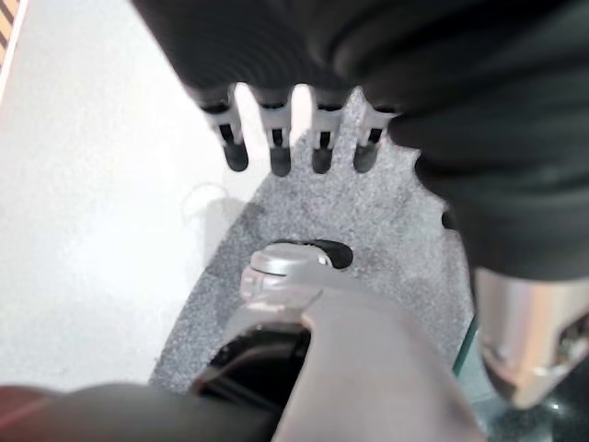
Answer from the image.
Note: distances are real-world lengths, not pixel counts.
As the crow flies, the spot at 444,213 to the spot at 347,394 is 76 cm.
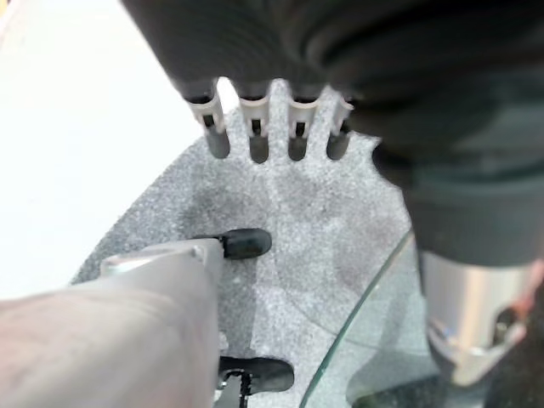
As the crow flies, the spot at 396,349 to the spot at 183,235 is 50 cm.
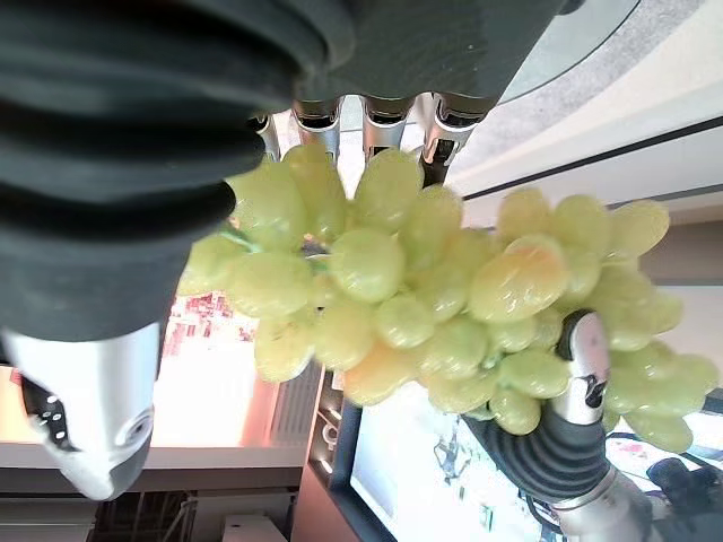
As the crow flies, the spot at 549,213 to the spot at 337,63 is 12 cm.
